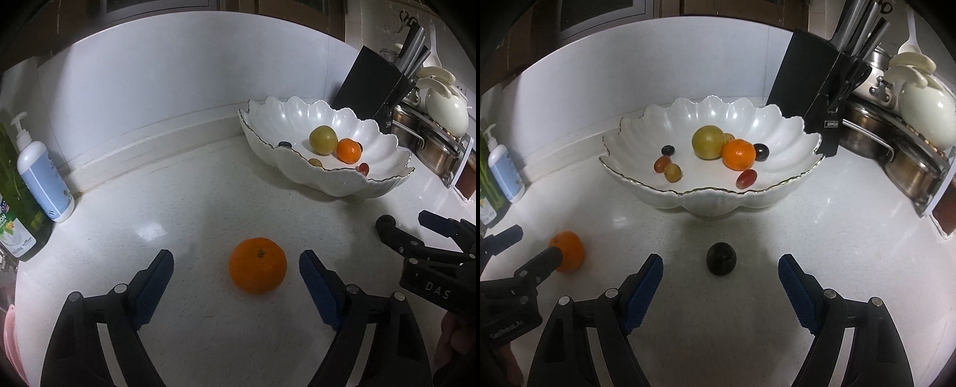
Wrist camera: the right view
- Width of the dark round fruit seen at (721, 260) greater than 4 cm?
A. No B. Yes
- A
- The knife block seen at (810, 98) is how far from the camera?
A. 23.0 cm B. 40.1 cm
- A
